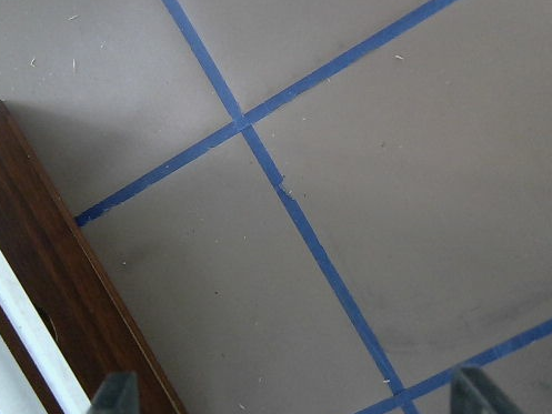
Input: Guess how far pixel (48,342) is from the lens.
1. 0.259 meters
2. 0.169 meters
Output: 1. 0.259 meters
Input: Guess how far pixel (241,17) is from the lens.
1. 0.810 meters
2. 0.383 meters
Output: 2. 0.383 meters
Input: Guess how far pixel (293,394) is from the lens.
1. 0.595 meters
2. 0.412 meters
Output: 2. 0.412 meters
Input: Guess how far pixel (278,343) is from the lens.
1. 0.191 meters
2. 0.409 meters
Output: 2. 0.409 meters
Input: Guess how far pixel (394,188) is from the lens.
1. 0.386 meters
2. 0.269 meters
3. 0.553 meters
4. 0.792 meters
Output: 1. 0.386 meters
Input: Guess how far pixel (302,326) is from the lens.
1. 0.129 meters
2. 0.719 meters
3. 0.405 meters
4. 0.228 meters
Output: 3. 0.405 meters
